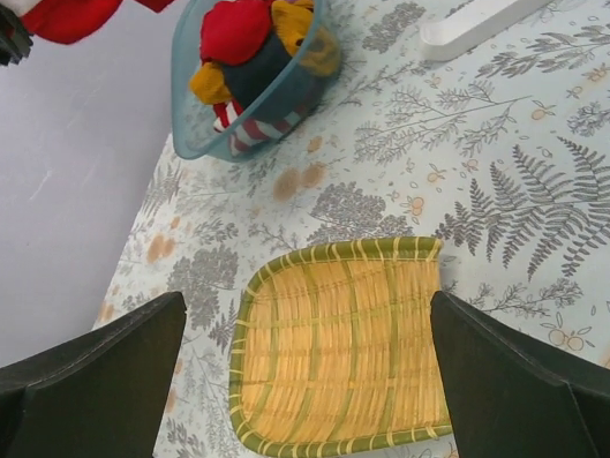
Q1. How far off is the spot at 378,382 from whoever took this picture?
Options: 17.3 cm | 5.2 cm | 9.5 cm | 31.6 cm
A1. 31.6 cm

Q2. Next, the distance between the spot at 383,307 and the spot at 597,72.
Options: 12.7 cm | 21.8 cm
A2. 21.8 cm

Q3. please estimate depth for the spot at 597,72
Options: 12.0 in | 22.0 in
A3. 12.0 in

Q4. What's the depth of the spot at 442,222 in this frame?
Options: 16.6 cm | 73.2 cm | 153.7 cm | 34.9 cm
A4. 34.9 cm

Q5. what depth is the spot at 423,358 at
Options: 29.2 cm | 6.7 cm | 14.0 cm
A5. 29.2 cm

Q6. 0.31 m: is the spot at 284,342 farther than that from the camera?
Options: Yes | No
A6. Yes

